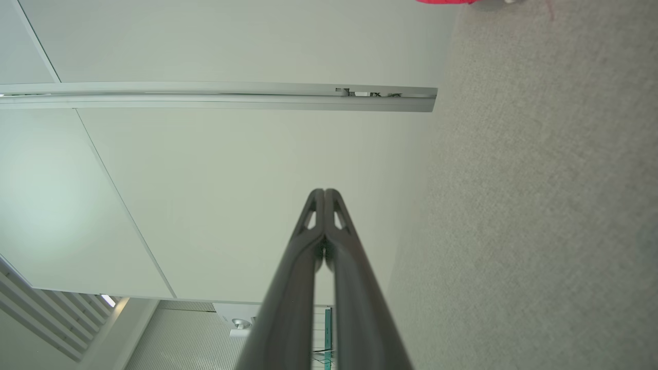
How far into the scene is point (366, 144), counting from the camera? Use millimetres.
approximately 740 mm
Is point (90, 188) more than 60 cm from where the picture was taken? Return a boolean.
true
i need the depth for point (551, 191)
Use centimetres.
approximately 15.7 cm
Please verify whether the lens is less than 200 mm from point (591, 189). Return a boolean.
true
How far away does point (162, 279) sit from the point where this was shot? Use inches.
approximately 45.1 in
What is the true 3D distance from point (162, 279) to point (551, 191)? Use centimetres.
approximately 141.1 cm
